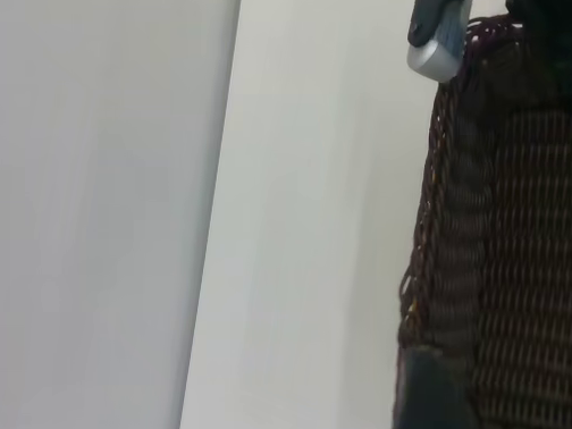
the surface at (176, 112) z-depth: 68 centimeters
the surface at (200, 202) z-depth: 72 centimeters
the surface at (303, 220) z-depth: 66 centimeters
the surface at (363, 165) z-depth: 64 centimeters
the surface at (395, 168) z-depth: 62 centimeters
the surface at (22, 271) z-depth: 55 centimeters
